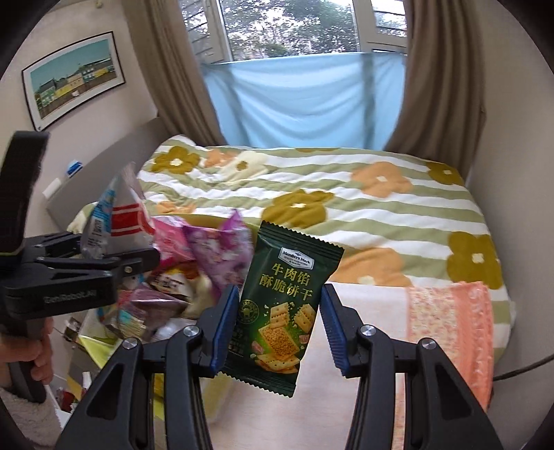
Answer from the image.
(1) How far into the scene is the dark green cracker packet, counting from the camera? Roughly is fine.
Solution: It's about 4 inches away.
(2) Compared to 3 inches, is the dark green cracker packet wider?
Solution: No
